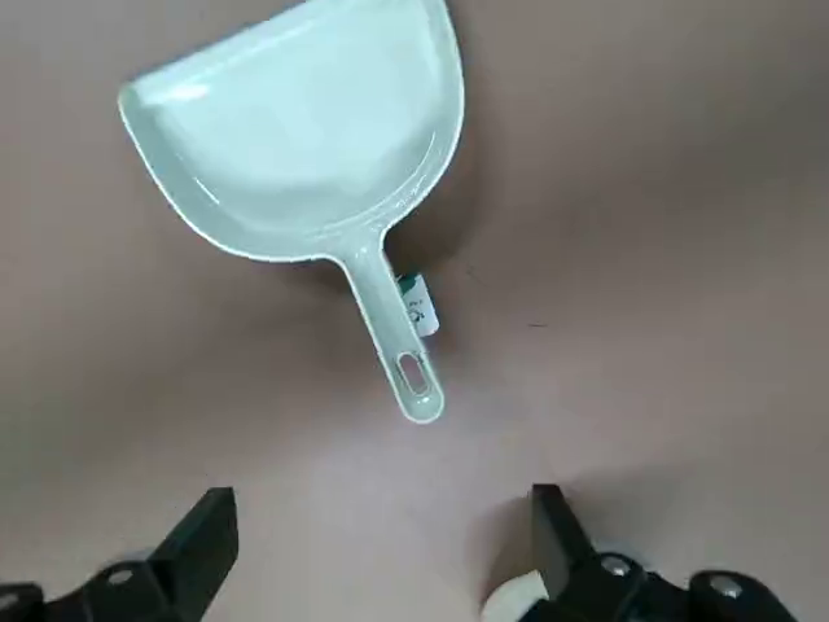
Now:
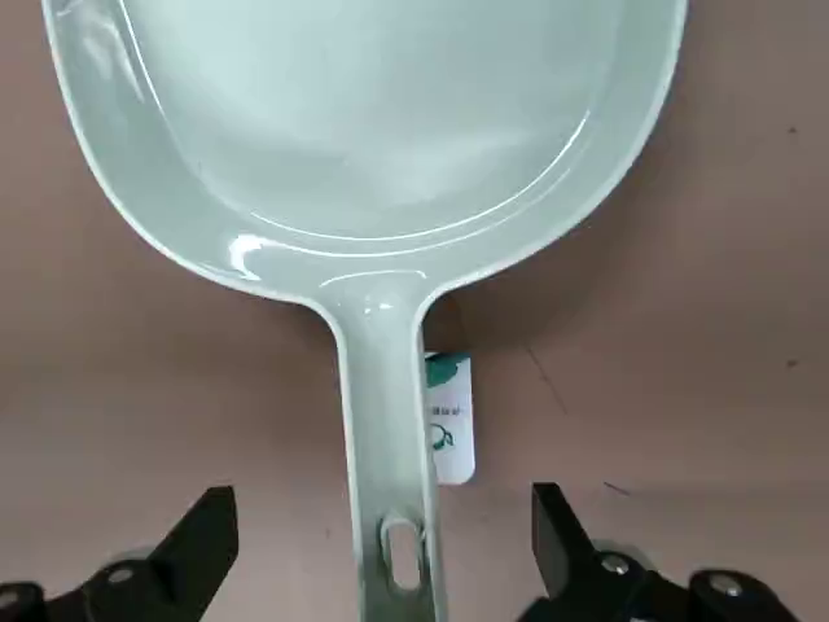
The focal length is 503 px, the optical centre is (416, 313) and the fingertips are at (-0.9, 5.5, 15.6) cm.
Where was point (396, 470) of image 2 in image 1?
[397, 334]
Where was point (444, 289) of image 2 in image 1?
[390, 226]
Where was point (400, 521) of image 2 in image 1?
[405, 353]
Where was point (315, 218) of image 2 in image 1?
[311, 218]
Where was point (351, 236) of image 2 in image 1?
[334, 224]
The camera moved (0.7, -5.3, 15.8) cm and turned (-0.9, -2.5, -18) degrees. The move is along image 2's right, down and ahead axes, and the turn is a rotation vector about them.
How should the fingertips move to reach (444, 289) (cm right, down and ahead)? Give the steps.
In image 1: (390, 226)
Lens distortion: small
With the camera's turn undone = (390, 226) rotated by (0.9, 2.5, 18) degrees = (441, 218)
Disparity in y = 218 - 289 = -71 px
Pixels from centre = 218 - 313 = -95 px
Depth = (focal length · move down - pixels from centre · move ahead) / disparity = (503 · (-5.3) - (-95) · 15.8) / (-71) = (-2665.9 - (-1501)) / (-71) = -1164.9 / (-71) = 16.4 cm
Right of the camera = (x - centre x) · depth / focal length = (444 - 416) · 16.4 / 503 = 0.9 cm
Down from the camera = (y - centre y) · depth / focal length = (289 - 313) · 16.4 / 503 = -0.8 cm
From the fingertips = (right, down, depth) - fingertips = (0.9, -0.8, 16.4) - (-0.9, 5.5, 15.6) = (1.8, -6.3, 0.8) cm
Would the fingertips close on that exact spot? no
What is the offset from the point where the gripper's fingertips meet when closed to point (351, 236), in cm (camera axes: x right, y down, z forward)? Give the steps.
In image 1: (334, 224)
Lens distortion: small
With the camera's turn undone = (334, 224) rotated by (0.9, 2.5, 18) degrees = (388, 199)
Disparity in x = 388 - 351 = 37 px
Pixels from centre = 388 - 416 = -28 px
Depth = (focal length · move right - pixels from centre · move ahead) / disparity = (503 · 0.7 - (-28) · 15.8) / 37 = (352.1 - (-442.4)) / 37 = 794.5 / 37 = 21.5 cm
Right of the camera = (x - centre x) · depth / focal length = (351 - 416) · 21.5 / 503 = -2.8 cm
Down from the camera = (y - centre y) · depth / focal length = (236 - 313) · 21.5 / 503 = -3.3 cm
From the fingertips = (right, down, depth) - fingertips = (-2.8, -3.3, 21.5) - (-0.9, 5.5, 15.6) = (-1.9, -8.8, 5.9) cm
Would the fingertips close on that exact spot? no
